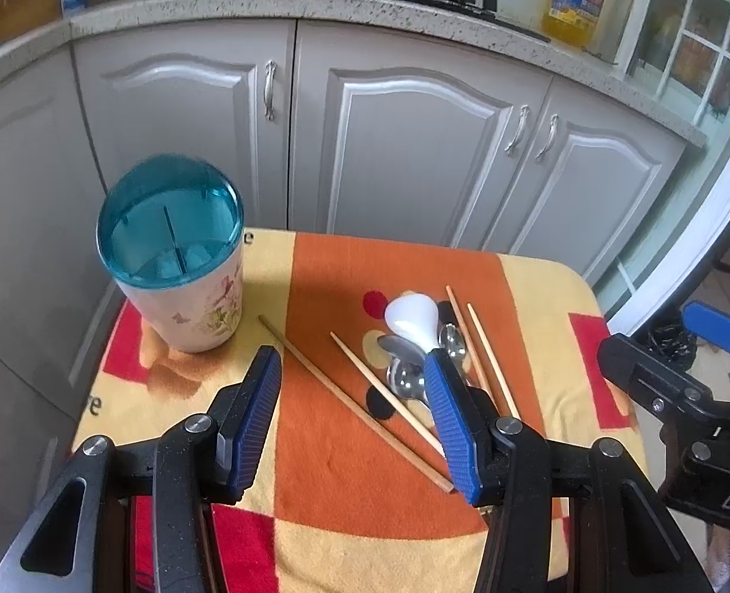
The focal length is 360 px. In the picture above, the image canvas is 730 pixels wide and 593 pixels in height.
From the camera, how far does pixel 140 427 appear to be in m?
0.251

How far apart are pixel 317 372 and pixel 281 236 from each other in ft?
0.593

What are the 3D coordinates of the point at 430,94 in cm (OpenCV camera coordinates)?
(11.4, -33.4, 52.6)

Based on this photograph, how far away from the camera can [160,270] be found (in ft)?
0.891

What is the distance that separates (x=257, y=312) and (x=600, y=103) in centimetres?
69.0

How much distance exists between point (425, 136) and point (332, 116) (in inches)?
6.64

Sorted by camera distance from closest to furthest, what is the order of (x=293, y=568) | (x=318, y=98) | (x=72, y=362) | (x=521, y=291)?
(x=293, y=568), (x=521, y=291), (x=318, y=98), (x=72, y=362)

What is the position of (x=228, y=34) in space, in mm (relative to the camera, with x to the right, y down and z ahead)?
(-212, -409, 424)

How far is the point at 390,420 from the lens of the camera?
29.9 centimetres

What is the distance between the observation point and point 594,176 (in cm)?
63.8

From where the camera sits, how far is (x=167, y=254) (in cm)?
27.9

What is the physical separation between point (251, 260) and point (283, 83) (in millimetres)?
331

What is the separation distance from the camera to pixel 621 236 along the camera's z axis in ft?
2.539

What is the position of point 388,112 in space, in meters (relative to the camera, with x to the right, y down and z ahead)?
(0.043, -0.313, 0.555)

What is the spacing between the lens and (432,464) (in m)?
0.279

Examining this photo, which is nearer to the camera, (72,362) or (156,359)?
(156,359)

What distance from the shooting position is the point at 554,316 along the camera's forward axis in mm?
403

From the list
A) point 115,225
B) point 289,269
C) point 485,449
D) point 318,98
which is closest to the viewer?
point 485,449

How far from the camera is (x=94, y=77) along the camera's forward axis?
437 millimetres

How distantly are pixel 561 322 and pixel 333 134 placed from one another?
0.478 metres

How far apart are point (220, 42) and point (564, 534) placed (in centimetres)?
77.4

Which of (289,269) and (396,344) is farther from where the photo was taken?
(289,269)

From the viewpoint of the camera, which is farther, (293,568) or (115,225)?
(115,225)
